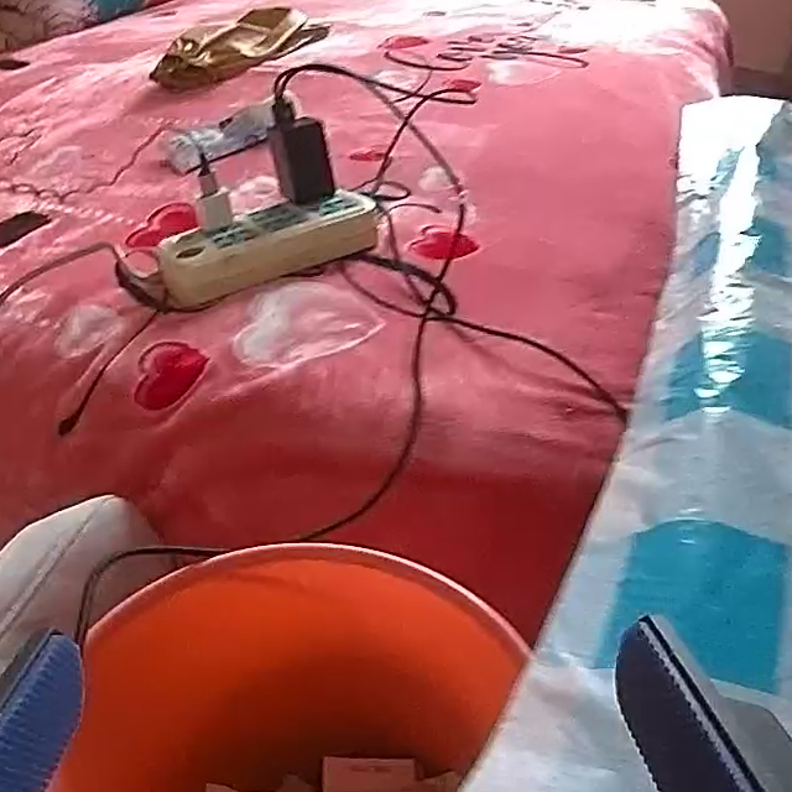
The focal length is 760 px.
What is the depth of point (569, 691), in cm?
19.2
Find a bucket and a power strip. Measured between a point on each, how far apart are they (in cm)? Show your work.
Bucket: pixel (245, 667), depth ≈ 35.4 cm
Power strip: pixel (204, 265), depth ≈ 53.2 cm
Difference across the image ≈ 24.0 cm
Depth difference = 53.2 − 35.4 = 17.8 cm
Total distance = √(difference across the image² + depth difference²) = √(24.0² + 17.8²) = 29.9 cm
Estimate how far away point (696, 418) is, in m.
0.252
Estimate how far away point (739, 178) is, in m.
0.385
